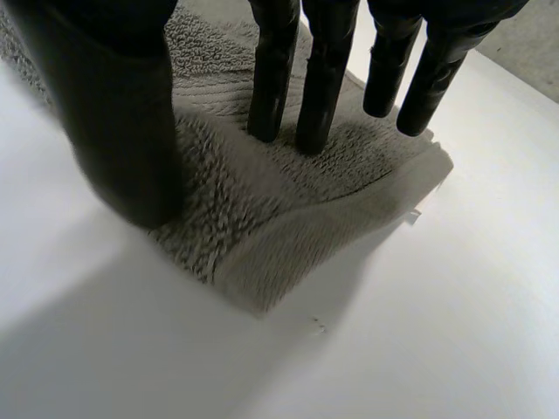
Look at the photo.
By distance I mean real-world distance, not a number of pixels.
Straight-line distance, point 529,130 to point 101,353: 51.5 centimeters.
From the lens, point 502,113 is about 43.6 centimeters away.
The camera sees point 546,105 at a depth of 53.1 centimeters.
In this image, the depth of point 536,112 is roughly 49.1 centimeters.
